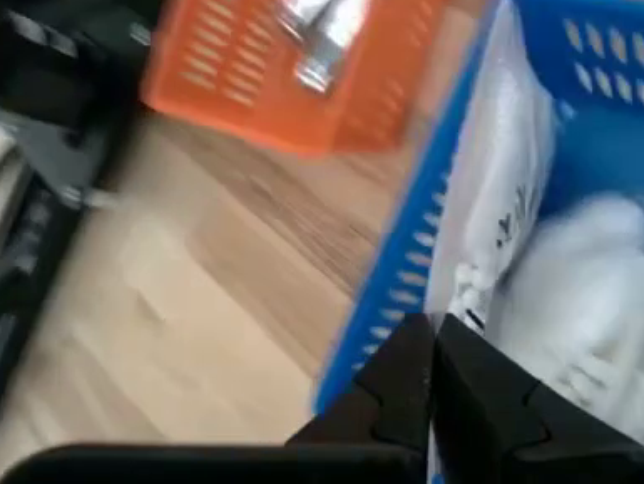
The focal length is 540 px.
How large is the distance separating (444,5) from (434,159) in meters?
0.098

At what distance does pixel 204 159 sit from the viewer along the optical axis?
32.0 centimetres

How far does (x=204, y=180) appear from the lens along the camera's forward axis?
1.042 ft

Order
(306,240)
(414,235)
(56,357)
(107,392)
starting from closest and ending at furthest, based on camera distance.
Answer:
(414,235) < (306,240) < (107,392) < (56,357)

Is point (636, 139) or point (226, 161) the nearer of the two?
point (636, 139)

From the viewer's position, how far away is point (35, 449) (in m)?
0.393

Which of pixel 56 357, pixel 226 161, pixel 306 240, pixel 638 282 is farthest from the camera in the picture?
pixel 56 357

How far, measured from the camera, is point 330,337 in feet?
0.827

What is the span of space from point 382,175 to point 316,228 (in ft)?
0.140

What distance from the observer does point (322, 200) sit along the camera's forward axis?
0.866 ft

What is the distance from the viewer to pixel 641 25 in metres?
0.141

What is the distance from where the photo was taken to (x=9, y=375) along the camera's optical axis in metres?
0.416

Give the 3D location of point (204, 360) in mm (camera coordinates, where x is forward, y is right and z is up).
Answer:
(301, -62, -64)

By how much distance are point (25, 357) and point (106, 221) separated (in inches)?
5.02

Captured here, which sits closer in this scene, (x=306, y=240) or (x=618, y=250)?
(x=618, y=250)

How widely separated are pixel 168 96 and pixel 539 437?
23.8cm

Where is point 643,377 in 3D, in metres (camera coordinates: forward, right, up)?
(0.144, 0.090, -0.038)

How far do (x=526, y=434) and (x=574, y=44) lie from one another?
0.145 m

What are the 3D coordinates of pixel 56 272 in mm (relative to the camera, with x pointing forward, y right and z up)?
(393, -182, -21)

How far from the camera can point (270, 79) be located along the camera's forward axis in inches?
10.99

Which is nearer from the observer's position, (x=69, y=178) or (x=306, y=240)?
(x=306, y=240)

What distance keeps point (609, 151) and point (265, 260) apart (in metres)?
0.169

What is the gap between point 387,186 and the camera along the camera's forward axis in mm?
242
